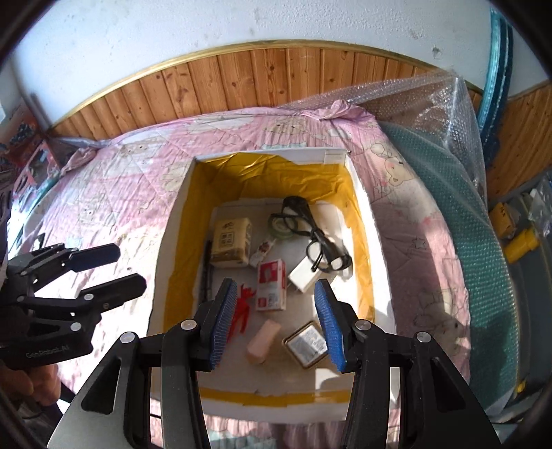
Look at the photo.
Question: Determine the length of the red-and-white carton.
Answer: 0.067 meters

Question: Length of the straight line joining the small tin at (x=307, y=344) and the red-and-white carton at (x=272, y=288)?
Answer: 0.089 meters

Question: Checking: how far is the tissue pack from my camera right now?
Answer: 0.302 meters

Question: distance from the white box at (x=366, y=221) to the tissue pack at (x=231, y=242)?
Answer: 0.184 meters

